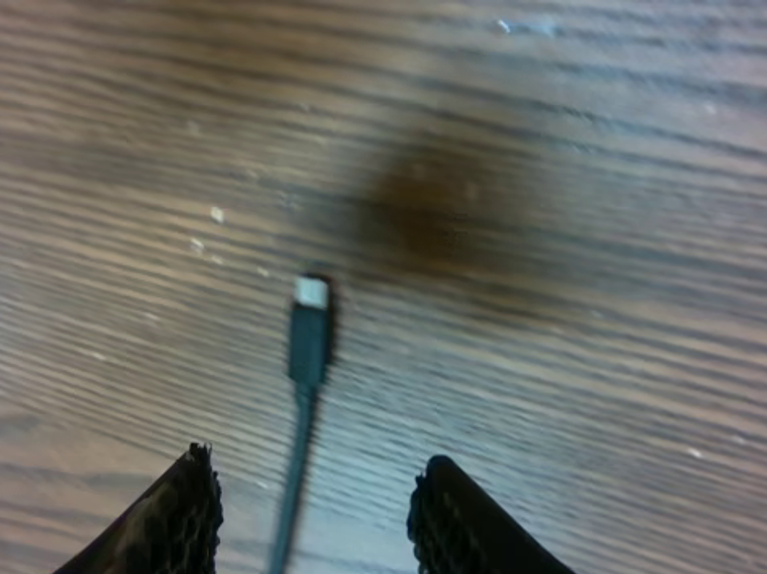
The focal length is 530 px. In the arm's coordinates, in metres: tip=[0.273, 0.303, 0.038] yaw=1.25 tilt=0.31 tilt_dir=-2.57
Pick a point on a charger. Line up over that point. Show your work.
Charger: at (303, 401)
Spot straight below the gripper: (372, 381)
Error right in the picture: about -0.019 m
Error up in the picture: about -0.007 m
Picture right, in the arm's axes = (cos(yaw), sin(yaw)) = (cos(1.25), sin(1.25)) = (0.315, 0.949)
Picture up, in the arm's axes = (-sin(yaw), cos(yaw)) = (-0.949, 0.315)
Move = error right * picture right + error up * picture up = -0.019 * (0.315, 0.949) + (-0.007) * (-0.949, 0.315) = (0.001, -0.020) m
Goal = tip + move = (0.273, 0.303) + (0.001, -0.020) = (0.274, 0.283) m
Length of the move = sqrt(0.001^2 + (-0.020)^2) = 0.02002 m
Lined up before moving (within 0.02 m)? 0.02002 >= 0.02, so no
